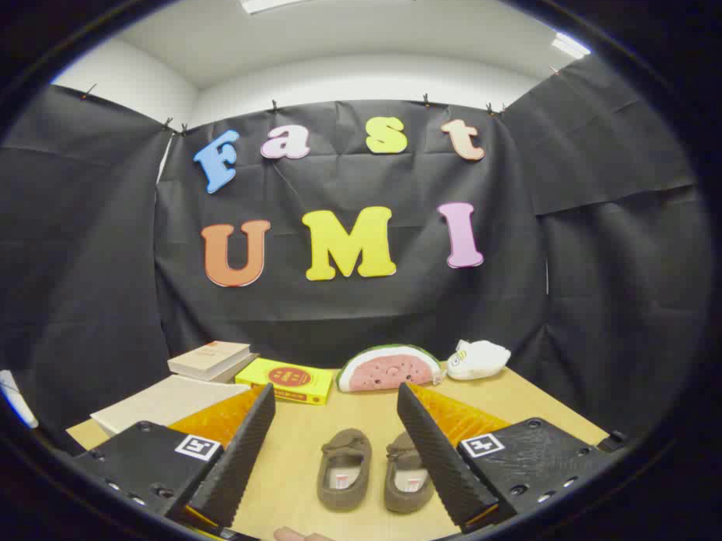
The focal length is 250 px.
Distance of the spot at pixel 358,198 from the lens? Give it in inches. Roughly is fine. Approx. 40 in.
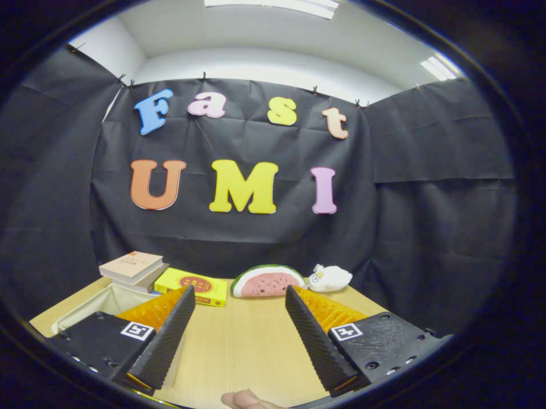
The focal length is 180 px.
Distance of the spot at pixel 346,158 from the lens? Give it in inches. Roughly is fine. Approx. 44 in.
